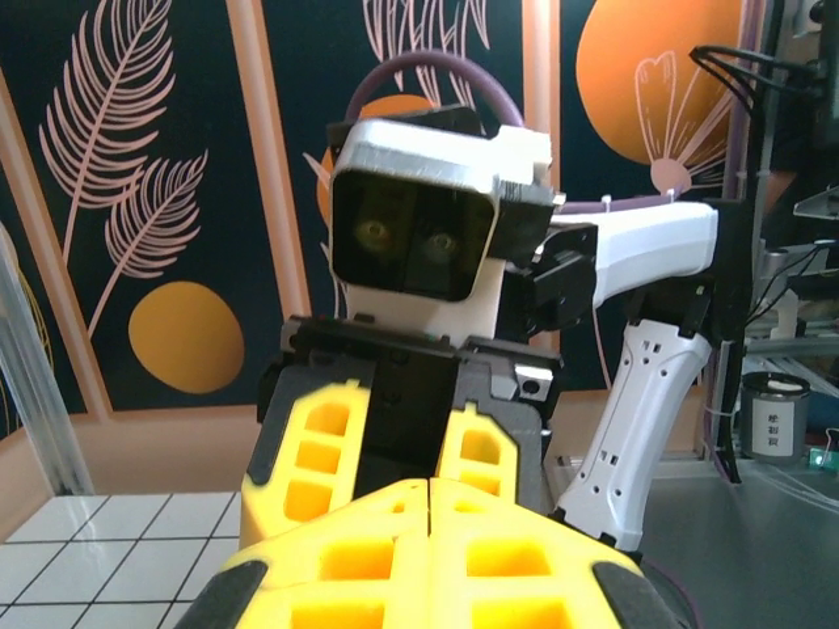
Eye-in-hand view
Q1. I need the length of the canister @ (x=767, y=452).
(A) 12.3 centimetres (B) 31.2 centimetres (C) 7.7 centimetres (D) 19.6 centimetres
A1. A

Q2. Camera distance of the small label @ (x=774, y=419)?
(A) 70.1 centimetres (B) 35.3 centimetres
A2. A

